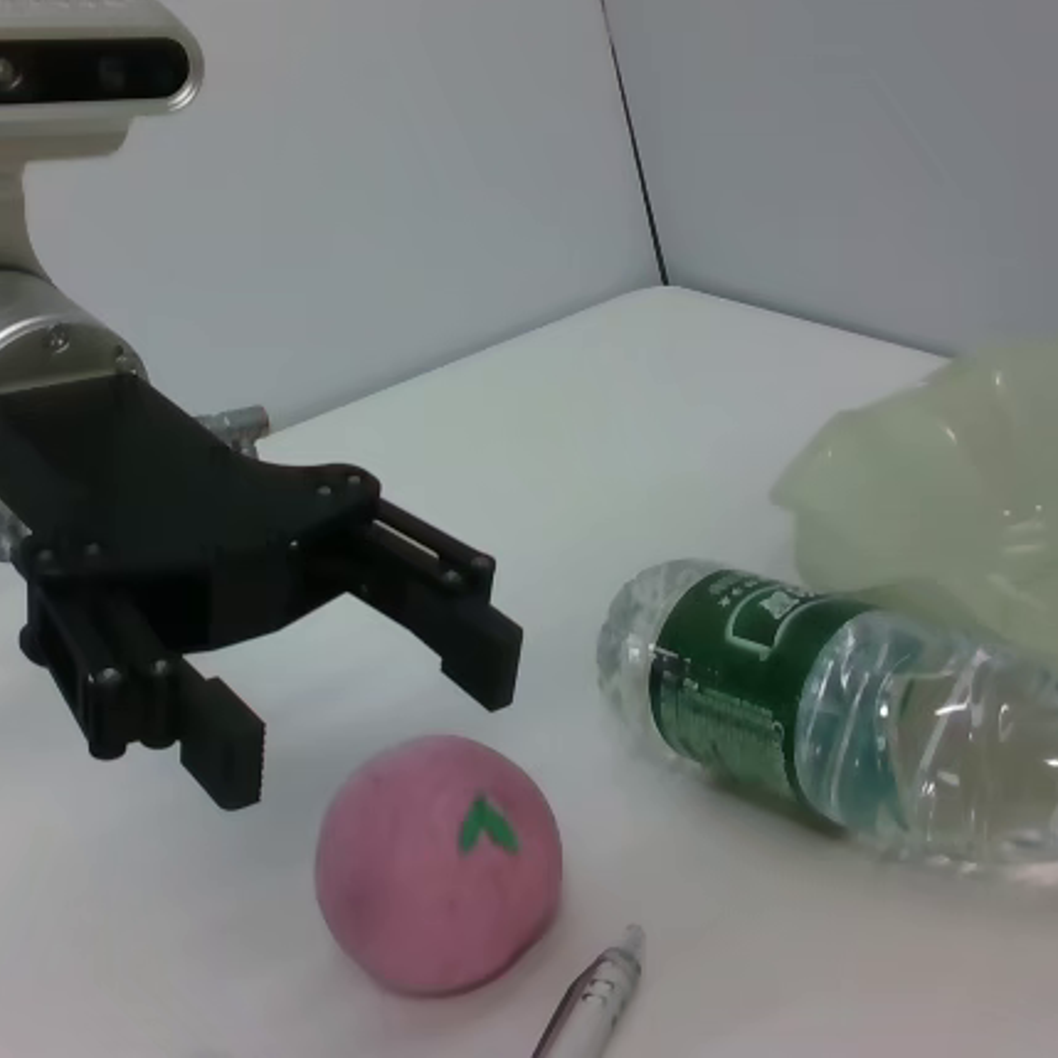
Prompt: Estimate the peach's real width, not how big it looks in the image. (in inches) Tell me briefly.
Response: Maybe 2.7 in.

